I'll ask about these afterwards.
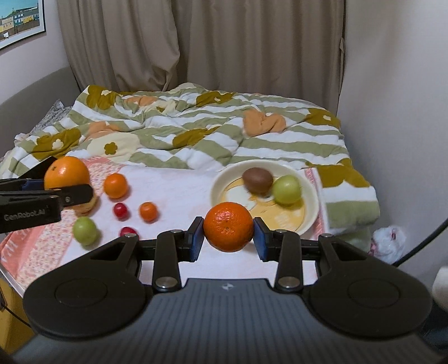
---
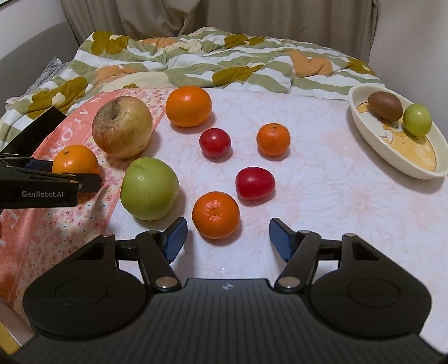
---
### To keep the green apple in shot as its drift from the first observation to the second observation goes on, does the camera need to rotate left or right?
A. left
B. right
A

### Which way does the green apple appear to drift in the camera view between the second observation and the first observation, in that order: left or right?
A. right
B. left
A

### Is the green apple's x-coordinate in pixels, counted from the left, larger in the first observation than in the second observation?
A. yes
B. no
A

